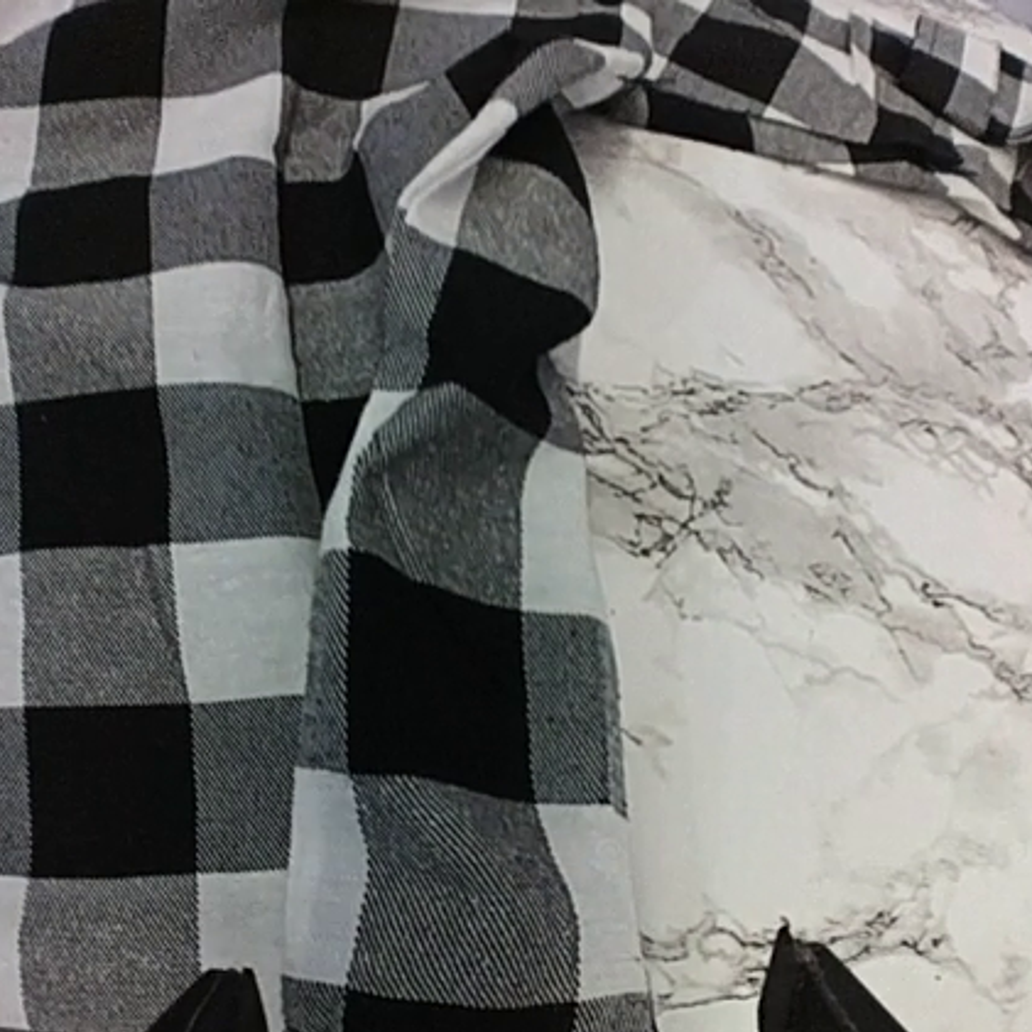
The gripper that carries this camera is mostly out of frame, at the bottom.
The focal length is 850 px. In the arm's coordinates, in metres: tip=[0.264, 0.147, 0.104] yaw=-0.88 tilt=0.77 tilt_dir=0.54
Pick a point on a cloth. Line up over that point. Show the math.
Cloth: at (167, 643)
Spot straight below the gripper: (463, 970)
Gap right in the picture ~ -0.062 m
Gap up in the picture ~ 0.066 m
Picture right, in the arm's axes = (cos(yaw), sin(yaw)) = (cos(-0.88), sin(-0.88)) = (0.637, -0.771)
Picture up, in the arm's axes = (-sin(yaw), cos(yaw)) = (0.771, 0.637)
Move = gap right * picture right + gap up * picture up = -0.062 * (0.637, -0.771) + 0.066 * (0.771, 0.637) = (0.011, 0.090) m
Target = tip + move = (0.264, 0.147) + (0.011, 0.090) = (0.275, 0.237) m
Length of the move = sqrt(0.011**2 + 0.090**2) = 0.091 m
Already lined up (within 0.02 m)? 0.091 >= 0.02, so no
